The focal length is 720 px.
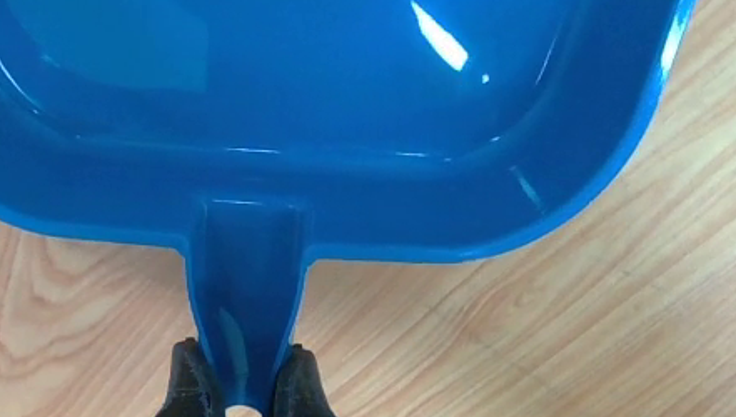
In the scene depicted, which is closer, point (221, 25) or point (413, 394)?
point (221, 25)

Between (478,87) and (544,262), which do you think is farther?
(544,262)

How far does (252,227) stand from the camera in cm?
12.0

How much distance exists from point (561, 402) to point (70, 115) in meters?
0.13

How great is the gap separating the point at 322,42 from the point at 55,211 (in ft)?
0.17

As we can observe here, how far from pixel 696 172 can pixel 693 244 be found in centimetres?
1.8

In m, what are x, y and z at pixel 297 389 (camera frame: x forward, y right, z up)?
(0.114, -0.011, -0.029)

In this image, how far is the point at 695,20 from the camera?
0.13m

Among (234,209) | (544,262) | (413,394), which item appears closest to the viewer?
(234,209)

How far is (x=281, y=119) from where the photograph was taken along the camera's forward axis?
132 mm

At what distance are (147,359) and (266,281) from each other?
0.07 m

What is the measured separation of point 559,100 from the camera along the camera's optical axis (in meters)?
0.13

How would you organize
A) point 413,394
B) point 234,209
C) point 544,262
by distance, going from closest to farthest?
point 234,209, point 544,262, point 413,394

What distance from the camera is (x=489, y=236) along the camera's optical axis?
11.9 centimetres

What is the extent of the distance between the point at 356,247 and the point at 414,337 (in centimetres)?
5.9

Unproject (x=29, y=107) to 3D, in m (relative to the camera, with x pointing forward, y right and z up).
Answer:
(0.124, -0.060, 0.018)

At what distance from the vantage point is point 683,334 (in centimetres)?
17.3

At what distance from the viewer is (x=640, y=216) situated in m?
0.15

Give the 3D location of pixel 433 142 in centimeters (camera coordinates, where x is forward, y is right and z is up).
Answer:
(13.6, 1.1, 1.2)

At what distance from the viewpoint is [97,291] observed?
0.16m

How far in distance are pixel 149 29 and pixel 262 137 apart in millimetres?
27

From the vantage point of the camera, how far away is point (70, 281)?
0.16m

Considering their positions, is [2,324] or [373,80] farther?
[2,324]
